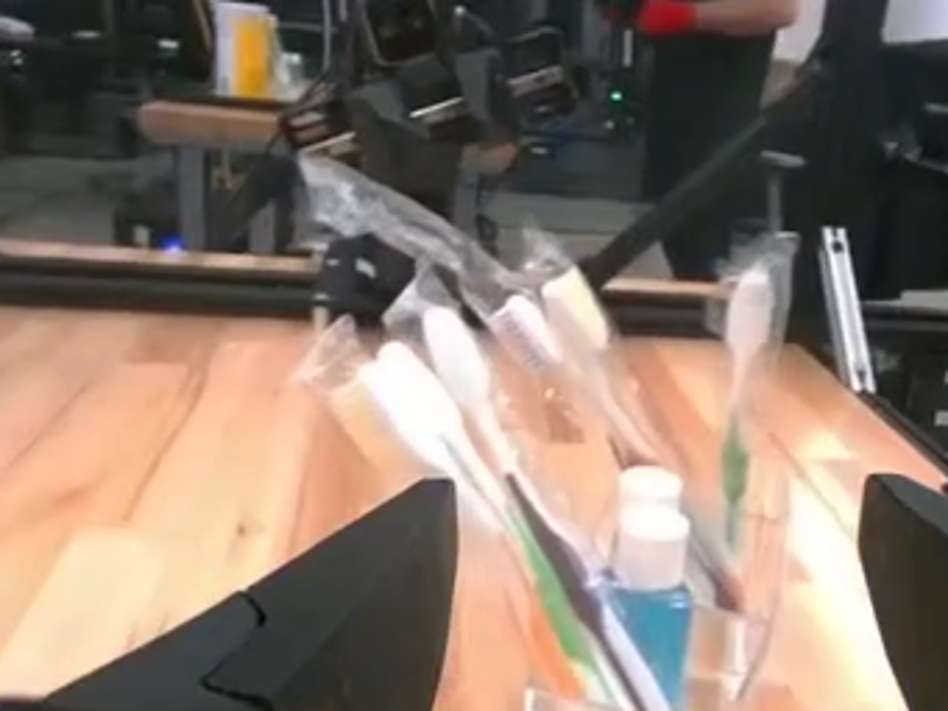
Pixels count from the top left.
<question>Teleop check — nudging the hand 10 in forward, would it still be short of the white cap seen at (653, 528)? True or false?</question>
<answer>False.</answer>
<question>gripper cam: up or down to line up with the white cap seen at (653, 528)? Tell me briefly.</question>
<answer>Down.</answer>
